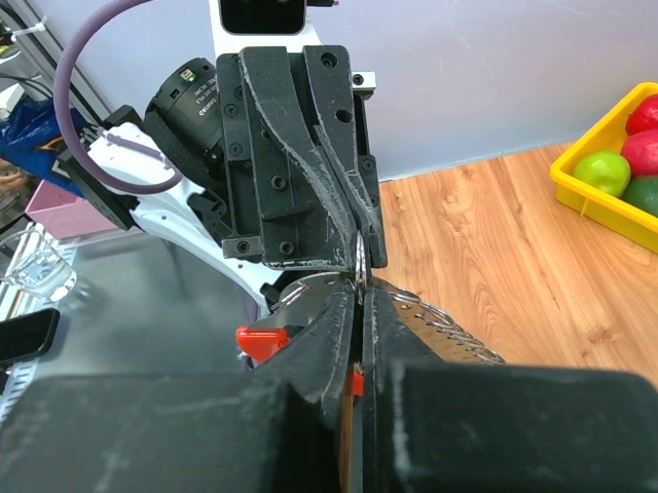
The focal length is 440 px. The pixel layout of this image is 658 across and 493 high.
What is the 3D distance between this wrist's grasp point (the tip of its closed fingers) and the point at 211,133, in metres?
0.17

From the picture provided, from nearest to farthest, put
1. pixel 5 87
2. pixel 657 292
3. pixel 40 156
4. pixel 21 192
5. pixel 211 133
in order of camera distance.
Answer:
pixel 211 133
pixel 657 292
pixel 5 87
pixel 40 156
pixel 21 192

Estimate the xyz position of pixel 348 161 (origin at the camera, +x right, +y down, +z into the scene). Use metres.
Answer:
(0.008, -0.032, 0.168)

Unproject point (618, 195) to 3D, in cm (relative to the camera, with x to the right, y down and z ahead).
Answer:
(38.1, -6.7, 55.3)

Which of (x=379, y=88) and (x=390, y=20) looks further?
(x=379, y=88)

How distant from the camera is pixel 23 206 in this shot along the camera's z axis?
1.18 m

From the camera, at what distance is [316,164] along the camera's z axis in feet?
0.54

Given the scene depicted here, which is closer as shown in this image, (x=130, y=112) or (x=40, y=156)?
(x=130, y=112)

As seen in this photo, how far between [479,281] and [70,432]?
58.2 cm

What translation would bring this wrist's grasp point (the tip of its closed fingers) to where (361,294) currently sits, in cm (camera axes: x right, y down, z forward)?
(0.6, -0.3, -1.5)

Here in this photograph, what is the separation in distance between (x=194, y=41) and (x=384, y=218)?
351mm

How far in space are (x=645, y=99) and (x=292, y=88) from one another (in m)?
0.68

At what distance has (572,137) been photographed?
739mm

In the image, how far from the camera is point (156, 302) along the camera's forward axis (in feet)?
2.22

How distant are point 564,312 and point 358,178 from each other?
1.531ft

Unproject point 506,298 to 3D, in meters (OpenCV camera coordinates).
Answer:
(0.227, 0.066, 0.548)

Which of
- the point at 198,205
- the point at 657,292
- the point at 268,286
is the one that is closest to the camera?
the point at 198,205

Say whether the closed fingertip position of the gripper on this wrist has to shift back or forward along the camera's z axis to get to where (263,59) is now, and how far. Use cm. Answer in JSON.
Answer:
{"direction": "forward", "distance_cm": 4.6}

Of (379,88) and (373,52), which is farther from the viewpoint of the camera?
(379,88)

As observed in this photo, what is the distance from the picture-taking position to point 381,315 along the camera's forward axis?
0.11m

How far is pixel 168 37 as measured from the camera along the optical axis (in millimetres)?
561

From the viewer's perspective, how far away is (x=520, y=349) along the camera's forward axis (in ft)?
1.66

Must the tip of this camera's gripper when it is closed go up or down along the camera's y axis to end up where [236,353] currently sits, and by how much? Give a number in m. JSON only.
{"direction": "down", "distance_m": 0.124}

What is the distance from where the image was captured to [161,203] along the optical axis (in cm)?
48.2

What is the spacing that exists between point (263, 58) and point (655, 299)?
53.9cm

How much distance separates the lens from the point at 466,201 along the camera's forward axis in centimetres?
65.4

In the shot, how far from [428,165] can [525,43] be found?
24.5 centimetres
